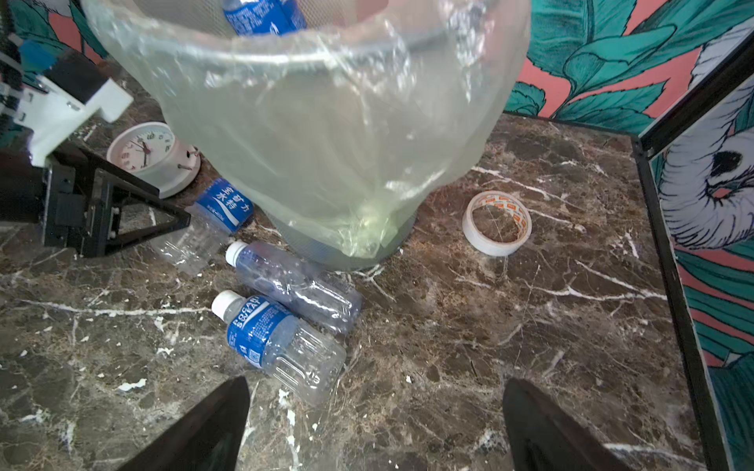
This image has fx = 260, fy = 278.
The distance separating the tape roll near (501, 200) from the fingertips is 384 mm.
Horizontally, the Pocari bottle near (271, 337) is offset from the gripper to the left.
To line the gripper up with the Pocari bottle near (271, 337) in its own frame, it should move 104 mm left and 117 mm down.
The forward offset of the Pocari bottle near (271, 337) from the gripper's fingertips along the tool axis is 143 mm.
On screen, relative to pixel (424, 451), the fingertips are higher.
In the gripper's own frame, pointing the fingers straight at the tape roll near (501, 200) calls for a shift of 200 mm right and 40 mm down.
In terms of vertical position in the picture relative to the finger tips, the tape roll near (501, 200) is further up.
